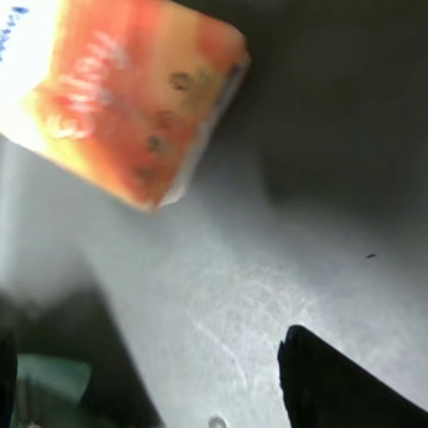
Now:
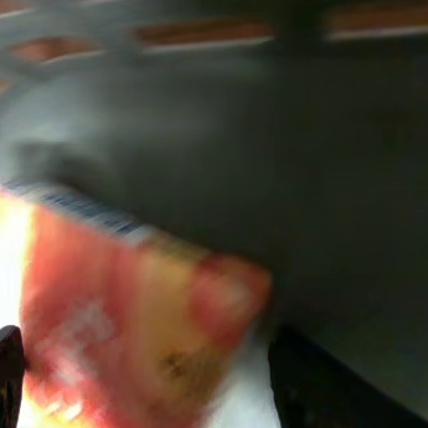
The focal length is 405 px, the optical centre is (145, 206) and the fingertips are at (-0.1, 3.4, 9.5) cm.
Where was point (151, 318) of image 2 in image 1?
[166, 49]
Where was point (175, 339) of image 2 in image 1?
[184, 64]
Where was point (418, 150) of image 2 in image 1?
out of view
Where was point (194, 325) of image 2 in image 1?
[200, 53]
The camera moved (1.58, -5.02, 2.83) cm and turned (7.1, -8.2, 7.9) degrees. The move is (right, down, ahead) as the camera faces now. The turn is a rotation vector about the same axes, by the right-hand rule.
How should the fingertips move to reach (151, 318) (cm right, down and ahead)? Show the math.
Same point in image 1: (166, 49)
Lens distortion: small
Without the rotation = (166, 49) rotated by (-7.1, 8.2, -7.9) degrees = (205, 97)
Shift in y = 97 - 318 = -221 px
Pixels from centre = 97 - 206 = -109 px
Depth = (focal length * move down - pixels from centre * move ahead) / shift = (405 * (-5.02) - (-109) * 2.83) / (-221) = (-2033.1 - (-308.47)) / (-221) = -1724.63 / (-221) = 7.8 cm
Right of the camera = (x - centre x) * depth / focal length = (151 - 145) * 7.8 / 405 = 0.1 cm
Down from the camera = (y - centre y) * depth / focal length = (318 - 206) * 7.8 / 405 = 2.2 cm
From the fingertips = (right, down, depth) - fingertips = (0.1, 2.2, 7.8) - (-0.1, 3.4, 9.5) = (0.2, -1.2, -1.7) cm
Between the fingers? no
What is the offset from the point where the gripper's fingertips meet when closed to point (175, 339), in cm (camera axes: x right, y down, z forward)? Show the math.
Same point in image 1: (184, 64)
Lens distortion: small
Without the rotation = (184, 64) rotated by (-7.1, 8.2, -7.9) degrees = (225, 108)
Shift in y = 108 - 339 = -231 px
Pixels from centre = 108 - 206 = -98 px
Depth = (focal length * move down - pixels from centre * move ahead) / shift = (405 * (-5.02) - (-98) * 2.83) / (-231) = (-2033.1 - (-277.34)) / (-231) = -1755.76 / (-231) = 7.6 cm
Right of the camera = (x - centre x) * depth / focal length = (175 - 145) * 7.6 / 405 = 0.6 cm
Down from the camera = (y - centre y) * depth / focal length = (339 - 206) * 7.6 / 405 = 2.5 cm
From the fingertips = (right, down, depth) - fingertips = (0.6, 2.5, 7.6) - (-0.1, 3.4, 9.5) = (0.7, -0.9, -1.9) cm
Between the fingers? maybe
